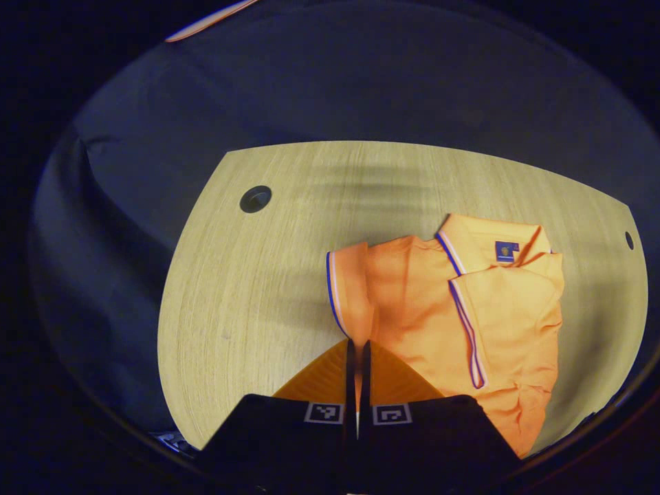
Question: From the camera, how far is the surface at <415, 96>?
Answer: 21.7 cm

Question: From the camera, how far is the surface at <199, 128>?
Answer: 31.2 cm

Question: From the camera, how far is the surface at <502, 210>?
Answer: 25.7 cm

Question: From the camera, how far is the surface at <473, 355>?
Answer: 17.9 cm

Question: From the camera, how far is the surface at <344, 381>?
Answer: 9.0 cm

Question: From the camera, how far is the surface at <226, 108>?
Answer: 27.6 cm

